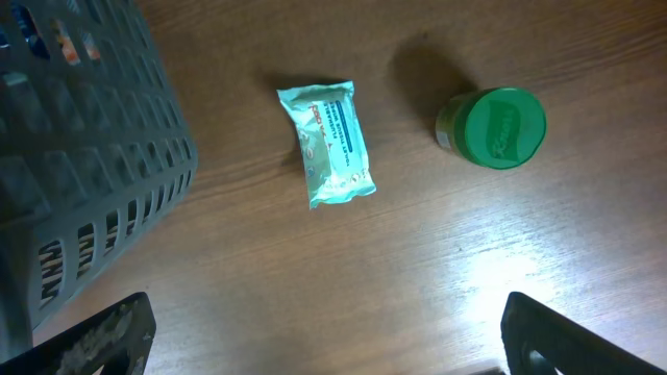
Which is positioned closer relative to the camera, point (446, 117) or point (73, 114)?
point (73, 114)

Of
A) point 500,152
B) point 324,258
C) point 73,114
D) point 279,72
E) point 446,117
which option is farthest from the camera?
point 324,258

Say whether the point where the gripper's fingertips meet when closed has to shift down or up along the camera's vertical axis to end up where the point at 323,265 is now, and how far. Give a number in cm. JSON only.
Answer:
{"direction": "down", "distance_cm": 5.4}

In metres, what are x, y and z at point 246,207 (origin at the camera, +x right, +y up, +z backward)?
(-0.092, -0.023, -0.371)

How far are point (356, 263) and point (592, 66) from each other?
0.316 m

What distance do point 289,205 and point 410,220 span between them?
0.438 ft

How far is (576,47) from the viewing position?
33.3 centimetres

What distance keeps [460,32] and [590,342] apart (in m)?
0.330

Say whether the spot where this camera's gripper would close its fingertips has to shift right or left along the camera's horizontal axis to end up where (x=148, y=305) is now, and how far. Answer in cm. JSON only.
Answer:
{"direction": "left", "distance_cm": 5.1}

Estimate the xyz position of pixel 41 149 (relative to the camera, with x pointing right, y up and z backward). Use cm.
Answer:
(-11.9, 1.5, -13.8)

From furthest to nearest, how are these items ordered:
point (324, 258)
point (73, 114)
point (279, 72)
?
point (324, 258), point (279, 72), point (73, 114)

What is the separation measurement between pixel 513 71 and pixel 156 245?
0.425 m

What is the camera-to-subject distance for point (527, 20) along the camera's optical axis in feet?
1.075

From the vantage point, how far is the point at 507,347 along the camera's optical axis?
93 mm

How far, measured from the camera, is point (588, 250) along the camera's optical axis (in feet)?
1.243

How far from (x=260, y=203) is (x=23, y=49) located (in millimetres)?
243

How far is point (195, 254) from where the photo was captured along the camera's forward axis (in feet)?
1.258

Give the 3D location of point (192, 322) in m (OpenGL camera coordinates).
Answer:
(-0.165, -0.162, -0.402)

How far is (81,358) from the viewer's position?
68 millimetres

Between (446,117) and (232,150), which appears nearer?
(446,117)

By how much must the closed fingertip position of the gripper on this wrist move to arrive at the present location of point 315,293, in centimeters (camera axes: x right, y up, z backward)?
(-1.7, -8.9, -29.8)

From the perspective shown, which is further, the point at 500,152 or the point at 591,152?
the point at 591,152

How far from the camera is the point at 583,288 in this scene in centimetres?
38.9

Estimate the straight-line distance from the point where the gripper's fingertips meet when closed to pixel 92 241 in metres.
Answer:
0.127

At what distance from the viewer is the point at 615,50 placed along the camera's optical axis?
333mm

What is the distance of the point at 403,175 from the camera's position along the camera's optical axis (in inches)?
14.24

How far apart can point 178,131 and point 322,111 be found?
0.129 m
